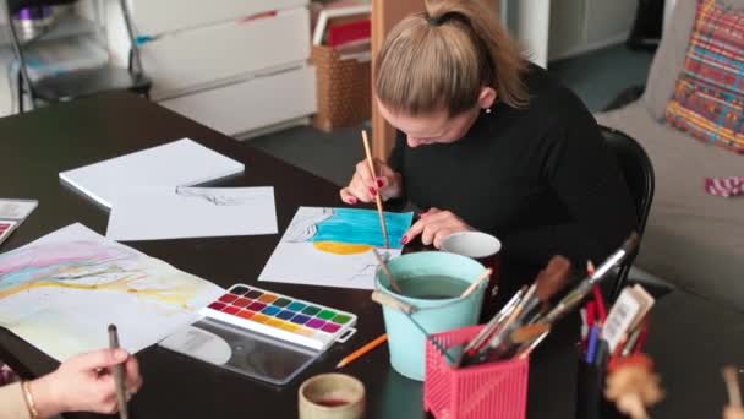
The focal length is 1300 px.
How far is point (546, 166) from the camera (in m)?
1.899
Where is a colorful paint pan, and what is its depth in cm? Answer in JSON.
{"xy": [282, 316], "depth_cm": 162.0}
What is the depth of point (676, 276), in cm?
261.1
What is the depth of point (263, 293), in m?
1.681
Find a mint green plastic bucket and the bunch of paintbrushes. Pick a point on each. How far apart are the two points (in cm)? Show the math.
Mint green plastic bucket: pixel (427, 309), depth ≈ 145.2 cm
Bunch of paintbrushes: pixel (536, 310), depth ≈ 140.7 cm
Gap in the image plane ≈ 11.6 cm
Depth gap = 145.2 - 140.7 = 4.5 cm
Straight-line distance = sqrt(gap in the image plane^2 + depth gap^2) = sqrt(11.6^2 + 4.5^2) = 12.4 cm
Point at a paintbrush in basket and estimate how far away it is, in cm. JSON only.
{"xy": [529, 304], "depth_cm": 136.8}
